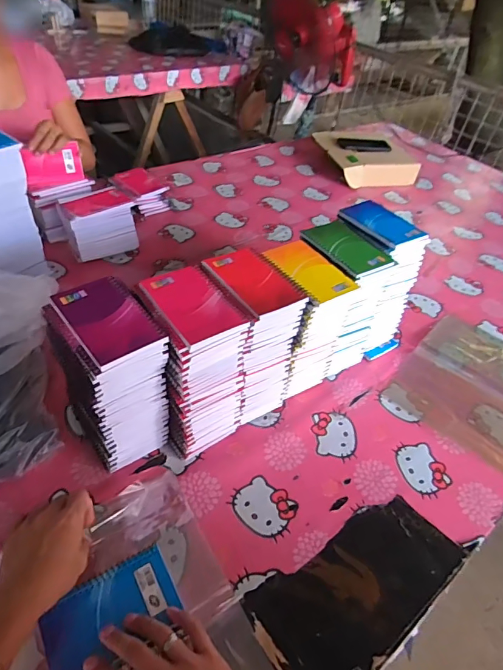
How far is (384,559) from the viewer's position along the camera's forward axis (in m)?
0.58

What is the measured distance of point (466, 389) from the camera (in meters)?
0.84

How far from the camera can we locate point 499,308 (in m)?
1.02

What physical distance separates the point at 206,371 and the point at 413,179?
1.19 meters

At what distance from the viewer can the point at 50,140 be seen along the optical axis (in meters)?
0.97

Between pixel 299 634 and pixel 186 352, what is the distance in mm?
356

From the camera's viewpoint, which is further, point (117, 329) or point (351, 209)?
point (351, 209)

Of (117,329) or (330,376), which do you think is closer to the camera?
(117,329)

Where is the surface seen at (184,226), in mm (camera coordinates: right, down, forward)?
(-176, -285, 1149)

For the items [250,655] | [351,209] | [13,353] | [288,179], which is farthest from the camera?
[288,179]

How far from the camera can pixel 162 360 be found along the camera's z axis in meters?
0.52

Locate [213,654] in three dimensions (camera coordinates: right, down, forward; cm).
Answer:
(-3.7, 30.9, 42.4)

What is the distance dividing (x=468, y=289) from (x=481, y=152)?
100.6cm

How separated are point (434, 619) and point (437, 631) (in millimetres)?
33

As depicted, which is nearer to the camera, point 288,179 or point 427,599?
point 427,599

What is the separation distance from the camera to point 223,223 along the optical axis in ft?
3.87

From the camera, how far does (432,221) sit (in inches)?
52.44

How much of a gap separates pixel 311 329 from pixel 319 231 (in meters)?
0.20

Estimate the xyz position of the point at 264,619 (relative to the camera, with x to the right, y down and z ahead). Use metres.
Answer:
(0.015, 0.338, 0.520)

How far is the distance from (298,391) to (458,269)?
627 mm

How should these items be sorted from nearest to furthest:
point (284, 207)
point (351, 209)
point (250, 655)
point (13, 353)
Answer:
point (250, 655), point (13, 353), point (351, 209), point (284, 207)

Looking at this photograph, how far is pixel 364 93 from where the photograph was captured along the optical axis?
2242 mm

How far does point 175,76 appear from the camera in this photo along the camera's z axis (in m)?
2.32
